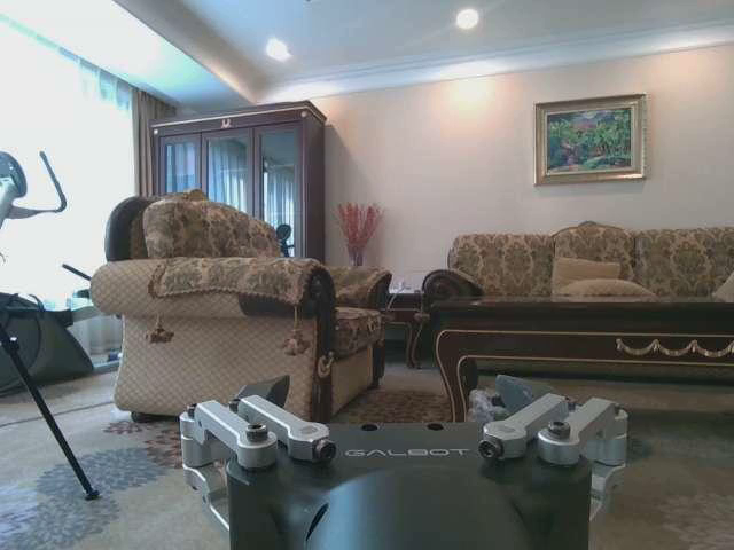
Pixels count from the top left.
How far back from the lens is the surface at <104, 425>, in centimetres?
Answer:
181.6
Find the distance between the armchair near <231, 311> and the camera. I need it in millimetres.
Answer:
1600
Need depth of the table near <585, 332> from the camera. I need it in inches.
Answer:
60.6
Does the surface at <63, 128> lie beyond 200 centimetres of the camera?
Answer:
Yes.
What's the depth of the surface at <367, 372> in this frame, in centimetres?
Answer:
231.5
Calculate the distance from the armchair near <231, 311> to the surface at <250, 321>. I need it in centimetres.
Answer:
11.5
